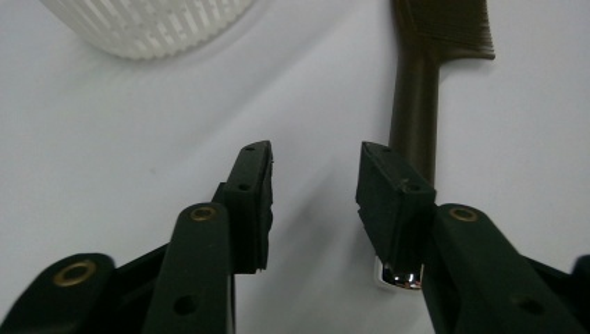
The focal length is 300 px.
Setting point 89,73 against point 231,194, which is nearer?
point 231,194

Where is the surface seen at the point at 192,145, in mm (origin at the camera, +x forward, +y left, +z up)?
(141, 48, 10)

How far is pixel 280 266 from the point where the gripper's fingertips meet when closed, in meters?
0.041

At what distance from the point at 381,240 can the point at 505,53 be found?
0.130 metres

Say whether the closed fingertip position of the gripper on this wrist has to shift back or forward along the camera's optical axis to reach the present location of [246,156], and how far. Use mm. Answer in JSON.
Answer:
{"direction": "back", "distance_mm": 17}

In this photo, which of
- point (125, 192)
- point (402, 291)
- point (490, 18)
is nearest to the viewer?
point (402, 291)

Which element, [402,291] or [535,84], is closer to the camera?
[402,291]

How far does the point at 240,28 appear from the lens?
0.543ft

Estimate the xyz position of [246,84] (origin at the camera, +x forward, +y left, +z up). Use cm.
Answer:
(15.2, 2.4, 4.2)

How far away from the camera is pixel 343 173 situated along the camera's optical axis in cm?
13.2

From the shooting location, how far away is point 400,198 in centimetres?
7.5

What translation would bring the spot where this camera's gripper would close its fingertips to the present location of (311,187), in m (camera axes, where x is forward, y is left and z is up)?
(0.019, 0.003, -0.007)

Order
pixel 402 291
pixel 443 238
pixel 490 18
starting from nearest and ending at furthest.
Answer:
pixel 443 238 → pixel 402 291 → pixel 490 18

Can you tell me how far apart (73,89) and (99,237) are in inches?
3.27

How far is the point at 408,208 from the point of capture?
0.246 ft

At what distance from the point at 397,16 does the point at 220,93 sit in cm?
10.0

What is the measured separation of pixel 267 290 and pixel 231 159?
0.058 m

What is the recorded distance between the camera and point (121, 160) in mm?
140

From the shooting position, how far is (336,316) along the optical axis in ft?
0.367

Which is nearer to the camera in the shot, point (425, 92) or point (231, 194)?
point (231, 194)

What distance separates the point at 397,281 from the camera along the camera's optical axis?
0.368 ft

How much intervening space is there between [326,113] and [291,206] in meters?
0.048

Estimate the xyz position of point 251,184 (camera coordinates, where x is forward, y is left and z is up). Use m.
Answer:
(0.079, 0.011, -0.004)

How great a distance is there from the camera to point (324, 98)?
0.481 feet

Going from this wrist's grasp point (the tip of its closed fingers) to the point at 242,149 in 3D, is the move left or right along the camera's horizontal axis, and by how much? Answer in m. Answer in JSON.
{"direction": "left", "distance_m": 0.027}

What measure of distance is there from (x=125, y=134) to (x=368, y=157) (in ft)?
0.384

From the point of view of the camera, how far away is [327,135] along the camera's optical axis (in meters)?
0.139
